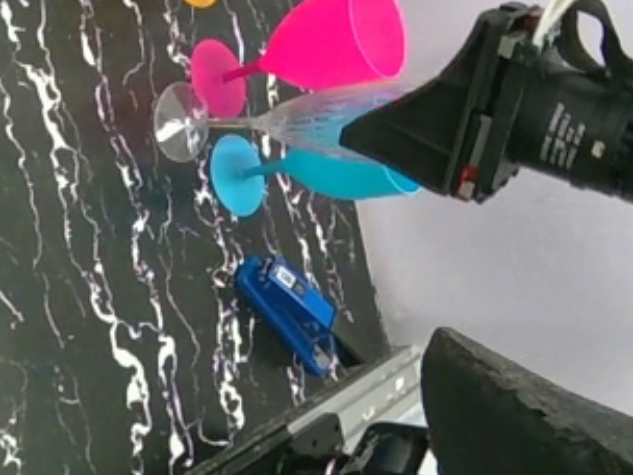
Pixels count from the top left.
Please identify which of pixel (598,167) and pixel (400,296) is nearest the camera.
pixel (598,167)
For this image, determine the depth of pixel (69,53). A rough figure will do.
587 mm
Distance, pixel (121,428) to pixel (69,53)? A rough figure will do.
280 mm
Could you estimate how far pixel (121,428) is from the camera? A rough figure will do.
583 mm
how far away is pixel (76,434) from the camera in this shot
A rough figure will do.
546 mm
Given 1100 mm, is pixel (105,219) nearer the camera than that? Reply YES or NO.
YES
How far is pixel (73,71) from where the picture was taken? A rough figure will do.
586 mm
